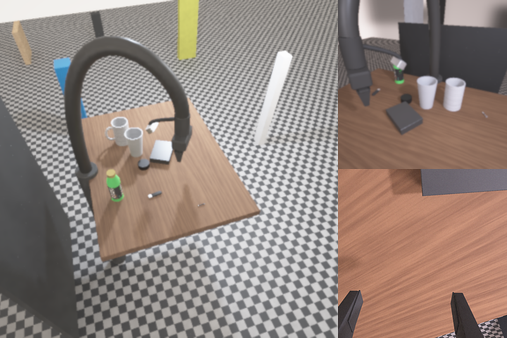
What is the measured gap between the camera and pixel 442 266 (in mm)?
235

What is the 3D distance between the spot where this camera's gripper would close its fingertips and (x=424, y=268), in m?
0.099

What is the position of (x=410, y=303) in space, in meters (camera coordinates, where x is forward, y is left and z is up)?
(0.280, 0.019, -0.078)

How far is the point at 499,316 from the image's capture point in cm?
29.6

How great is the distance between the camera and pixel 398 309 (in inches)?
11.43

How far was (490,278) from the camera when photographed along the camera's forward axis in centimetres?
24.6

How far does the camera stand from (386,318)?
30.4 centimetres

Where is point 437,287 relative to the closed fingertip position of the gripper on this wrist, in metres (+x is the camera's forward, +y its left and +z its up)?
(0.118, -0.033, -0.014)

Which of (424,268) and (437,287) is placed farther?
(437,287)

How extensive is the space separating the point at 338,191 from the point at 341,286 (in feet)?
0.457

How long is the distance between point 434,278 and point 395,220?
98mm

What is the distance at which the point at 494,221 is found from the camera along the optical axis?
19.5 cm

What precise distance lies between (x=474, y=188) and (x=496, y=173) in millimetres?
19

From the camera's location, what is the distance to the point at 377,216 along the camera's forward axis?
0.634 ft

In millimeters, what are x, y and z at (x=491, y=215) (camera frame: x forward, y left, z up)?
(191, -72, 40)

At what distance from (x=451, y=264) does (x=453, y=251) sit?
0.79 inches

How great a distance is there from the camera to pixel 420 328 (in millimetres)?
322

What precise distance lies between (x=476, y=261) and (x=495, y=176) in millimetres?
110

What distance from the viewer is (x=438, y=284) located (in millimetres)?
254

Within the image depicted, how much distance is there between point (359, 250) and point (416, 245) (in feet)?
0.233

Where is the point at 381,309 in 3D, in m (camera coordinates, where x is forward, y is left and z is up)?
(0.291, 0.067, -0.091)
